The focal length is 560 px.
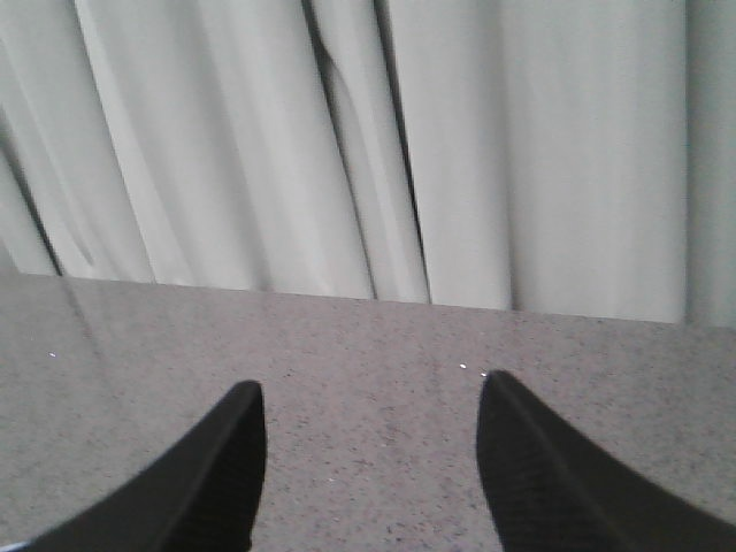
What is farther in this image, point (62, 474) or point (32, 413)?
point (32, 413)

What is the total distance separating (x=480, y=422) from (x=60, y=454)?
1.764ft

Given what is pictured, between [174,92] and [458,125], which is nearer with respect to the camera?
[458,125]

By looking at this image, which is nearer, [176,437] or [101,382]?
[176,437]

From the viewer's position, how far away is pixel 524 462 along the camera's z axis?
8.9cm

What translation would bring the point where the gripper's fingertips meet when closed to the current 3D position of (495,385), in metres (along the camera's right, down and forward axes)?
(0.022, -0.009, -0.011)

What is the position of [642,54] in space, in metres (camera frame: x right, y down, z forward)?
(0.220, -0.171, 0.463)

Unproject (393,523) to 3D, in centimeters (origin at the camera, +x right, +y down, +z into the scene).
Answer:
(1.5, 18.3, 39.9)

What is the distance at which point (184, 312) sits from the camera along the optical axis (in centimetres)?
75.2

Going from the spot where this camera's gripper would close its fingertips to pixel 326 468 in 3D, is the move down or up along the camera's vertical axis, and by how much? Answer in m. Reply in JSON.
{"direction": "down", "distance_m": 0.133}

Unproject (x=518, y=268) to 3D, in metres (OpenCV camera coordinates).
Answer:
(0.159, 0.005, 0.614)

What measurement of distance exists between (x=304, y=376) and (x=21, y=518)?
262 millimetres

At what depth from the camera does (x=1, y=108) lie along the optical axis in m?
0.821

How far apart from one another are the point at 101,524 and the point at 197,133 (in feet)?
2.189

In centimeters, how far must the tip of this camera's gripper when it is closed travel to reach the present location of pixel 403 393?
41.7

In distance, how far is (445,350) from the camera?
1.878 feet

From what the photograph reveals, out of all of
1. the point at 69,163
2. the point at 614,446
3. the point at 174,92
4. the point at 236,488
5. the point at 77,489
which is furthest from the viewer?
the point at 69,163

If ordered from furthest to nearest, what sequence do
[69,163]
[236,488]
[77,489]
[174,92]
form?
1. [69,163]
2. [174,92]
3. [77,489]
4. [236,488]

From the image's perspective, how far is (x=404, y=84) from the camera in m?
0.549

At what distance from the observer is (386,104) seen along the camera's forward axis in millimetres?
570

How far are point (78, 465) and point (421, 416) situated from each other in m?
0.311

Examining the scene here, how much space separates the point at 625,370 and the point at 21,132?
2.765ft

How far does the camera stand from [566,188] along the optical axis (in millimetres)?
553

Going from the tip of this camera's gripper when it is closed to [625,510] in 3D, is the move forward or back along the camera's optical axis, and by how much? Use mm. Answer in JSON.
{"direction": "back", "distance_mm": 50}

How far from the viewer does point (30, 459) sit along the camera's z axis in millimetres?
529

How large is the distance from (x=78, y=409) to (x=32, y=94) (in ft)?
1.406

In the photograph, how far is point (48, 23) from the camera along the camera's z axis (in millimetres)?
691
